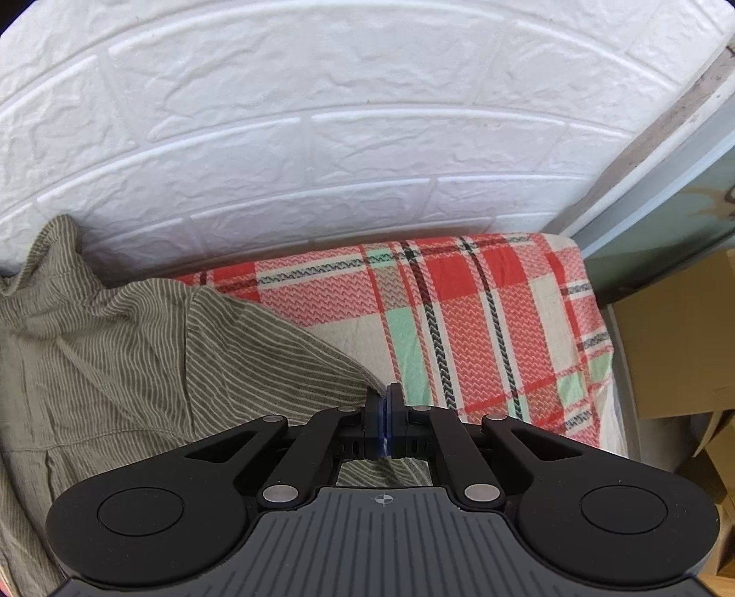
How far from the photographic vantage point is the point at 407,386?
223 mm

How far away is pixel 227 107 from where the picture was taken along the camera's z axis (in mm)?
146

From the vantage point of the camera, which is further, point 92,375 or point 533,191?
point 533,191

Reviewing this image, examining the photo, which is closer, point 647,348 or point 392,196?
point 392,196

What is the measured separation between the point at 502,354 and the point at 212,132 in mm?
243

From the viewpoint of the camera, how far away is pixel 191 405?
182mm

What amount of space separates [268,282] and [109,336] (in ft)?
0.42

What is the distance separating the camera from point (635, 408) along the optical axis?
2.654 ft

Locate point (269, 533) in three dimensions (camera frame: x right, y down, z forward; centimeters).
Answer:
(-1.9, 4.0, 4.8)

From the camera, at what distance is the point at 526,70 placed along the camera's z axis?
0.16m

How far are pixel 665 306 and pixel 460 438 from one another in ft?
3.19

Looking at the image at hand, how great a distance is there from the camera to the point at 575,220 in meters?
0.37

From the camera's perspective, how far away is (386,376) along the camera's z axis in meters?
0.22

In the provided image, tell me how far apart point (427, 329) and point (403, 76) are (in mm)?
164

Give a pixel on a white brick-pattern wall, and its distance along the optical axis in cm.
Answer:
(322, 115), 17.3 cm

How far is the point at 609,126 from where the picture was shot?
217 millimetres

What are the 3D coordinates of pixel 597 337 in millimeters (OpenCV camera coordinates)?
(194, 27, 258)

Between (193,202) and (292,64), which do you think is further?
(193,202)
